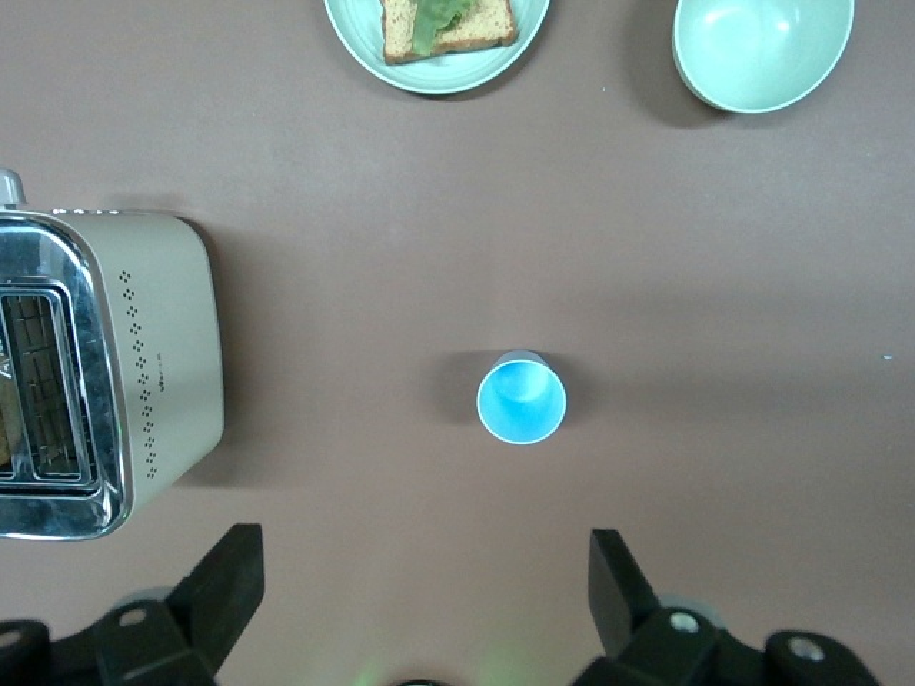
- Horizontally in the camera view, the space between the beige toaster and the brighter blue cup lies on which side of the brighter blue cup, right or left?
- Left.
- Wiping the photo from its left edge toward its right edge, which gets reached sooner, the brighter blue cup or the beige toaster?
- The beige toaster.
